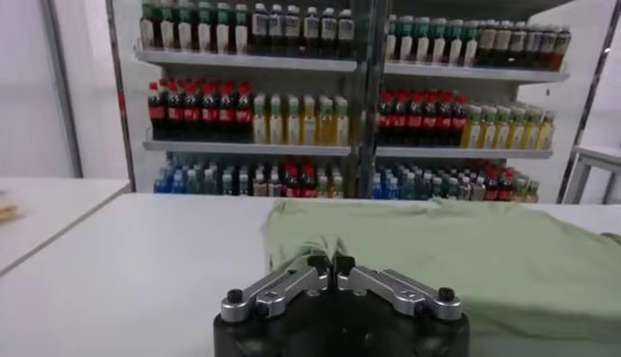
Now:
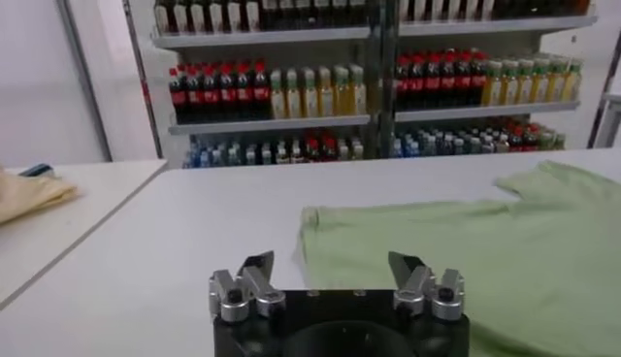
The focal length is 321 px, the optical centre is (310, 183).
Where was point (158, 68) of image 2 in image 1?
[139, 80]
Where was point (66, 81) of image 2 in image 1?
[40, 83]
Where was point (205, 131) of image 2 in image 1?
[181, 149]
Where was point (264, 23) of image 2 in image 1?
[252, 48]
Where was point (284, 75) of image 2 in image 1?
[268, 100]
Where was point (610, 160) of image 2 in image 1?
[583, 218]
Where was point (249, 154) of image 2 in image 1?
[226, 177]
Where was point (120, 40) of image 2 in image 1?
[105, 48]
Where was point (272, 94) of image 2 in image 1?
[254, 118]
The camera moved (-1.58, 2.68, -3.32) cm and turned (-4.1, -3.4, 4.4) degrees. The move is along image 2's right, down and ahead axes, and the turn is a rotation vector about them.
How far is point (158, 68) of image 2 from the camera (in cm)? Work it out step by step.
Same point in image 1: (139, 80)
Lens distortion: small
Corrected for the turn = (139, 80) rotated by (4.1, 3.4, -4.4) degrees = (151, 70)
Disparity in x = 151 - 158 = -7 px, too small to triangulate
Estimated depth ≈ 141.3 cm
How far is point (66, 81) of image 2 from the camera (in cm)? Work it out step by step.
Same point in image 1: (40, 83)
Lens distortion: small
Corrected for the turn = (40, 83) rotated by (4.1, 3.4, -4.4) degrees = (58, 83)
Disparity in x = 58 - 66 = -8 px, too small to triangulate
Estimated depth ≈ 191.8 cm
